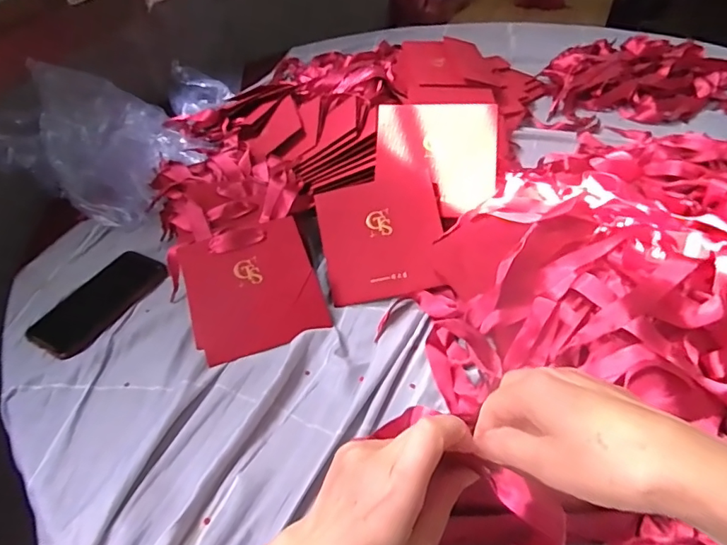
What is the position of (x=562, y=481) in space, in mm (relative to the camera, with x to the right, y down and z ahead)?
(91, 96, 236)

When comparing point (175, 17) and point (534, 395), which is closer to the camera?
point (534, 395)

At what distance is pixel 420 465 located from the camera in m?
0.26

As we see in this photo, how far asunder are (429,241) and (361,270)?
0.278 ft

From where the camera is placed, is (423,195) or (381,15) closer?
(423,195)

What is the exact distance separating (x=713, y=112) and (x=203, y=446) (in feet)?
3.09

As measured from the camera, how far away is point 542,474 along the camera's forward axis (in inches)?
9.66

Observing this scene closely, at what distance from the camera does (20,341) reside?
530mm

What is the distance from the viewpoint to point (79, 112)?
0.72 m

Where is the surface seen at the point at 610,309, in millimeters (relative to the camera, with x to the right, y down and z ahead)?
(215, 33, 454)

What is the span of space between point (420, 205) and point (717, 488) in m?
0.42

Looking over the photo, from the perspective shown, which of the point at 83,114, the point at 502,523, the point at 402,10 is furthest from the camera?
the point at 402,10

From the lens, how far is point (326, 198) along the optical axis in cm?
59.5

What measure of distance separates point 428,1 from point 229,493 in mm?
2144

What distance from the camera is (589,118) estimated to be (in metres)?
0.89

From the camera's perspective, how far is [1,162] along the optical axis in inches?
26.54

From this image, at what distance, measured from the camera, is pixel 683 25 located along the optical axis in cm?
220.2

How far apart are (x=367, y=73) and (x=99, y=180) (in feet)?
1.47

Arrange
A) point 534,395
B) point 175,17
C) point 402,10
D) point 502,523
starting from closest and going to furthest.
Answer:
point 534,395 < point 502,523 < point 175,17 < point 402,10

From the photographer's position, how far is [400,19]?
6.890ft

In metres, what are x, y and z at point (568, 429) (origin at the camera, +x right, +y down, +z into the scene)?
(0.094, 0.073, 0.238)

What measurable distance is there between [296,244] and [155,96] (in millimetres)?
678

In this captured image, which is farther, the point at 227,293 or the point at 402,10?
the point at 402,10
